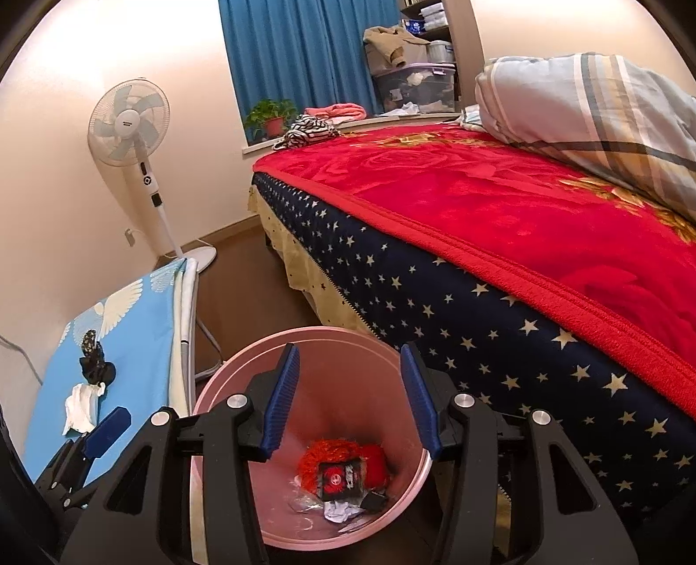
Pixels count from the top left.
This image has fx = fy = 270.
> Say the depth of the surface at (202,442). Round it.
I'd say 6 centimetres.
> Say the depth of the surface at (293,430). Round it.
I'd say 38 centimetres.
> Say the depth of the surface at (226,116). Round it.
I'd say 122 centimetres.
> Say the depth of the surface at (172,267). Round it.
I'd say 52 centimetres.
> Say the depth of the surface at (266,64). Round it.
I'd say 158 centimetres.
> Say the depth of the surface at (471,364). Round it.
I'd say 16 centimetres.
